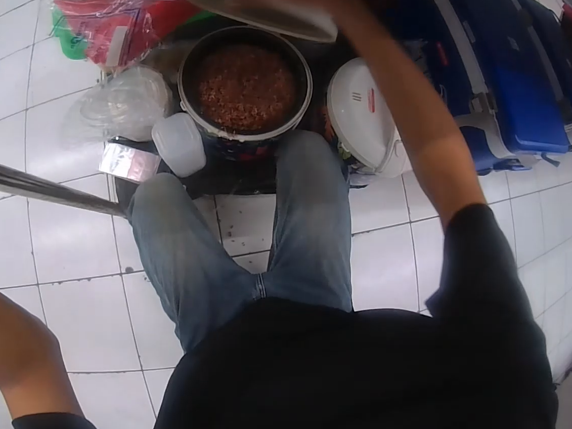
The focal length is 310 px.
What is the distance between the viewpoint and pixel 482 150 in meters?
0.53

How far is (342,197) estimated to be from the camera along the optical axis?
1.939 ft

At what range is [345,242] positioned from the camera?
578mm

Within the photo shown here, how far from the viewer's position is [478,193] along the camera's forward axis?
0.29 m

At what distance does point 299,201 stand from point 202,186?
0.29 meters

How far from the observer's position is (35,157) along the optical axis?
74.5cm

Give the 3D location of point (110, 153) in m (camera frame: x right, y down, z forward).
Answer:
(-0.416, -0.153, 0.652)

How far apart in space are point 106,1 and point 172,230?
0.46 metres

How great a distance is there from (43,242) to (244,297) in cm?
69.1

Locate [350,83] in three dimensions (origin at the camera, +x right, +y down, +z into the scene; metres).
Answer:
(0.133, -0.250, 0.557)

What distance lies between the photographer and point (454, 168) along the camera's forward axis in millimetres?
289

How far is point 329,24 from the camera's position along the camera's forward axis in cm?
36.3

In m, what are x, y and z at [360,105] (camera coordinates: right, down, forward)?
(0.148, -0.205, 0.559)

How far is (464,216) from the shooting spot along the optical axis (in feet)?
0.95

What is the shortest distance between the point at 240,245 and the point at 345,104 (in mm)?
478

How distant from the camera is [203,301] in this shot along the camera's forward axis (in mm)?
528

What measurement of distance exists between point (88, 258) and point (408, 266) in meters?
0.97
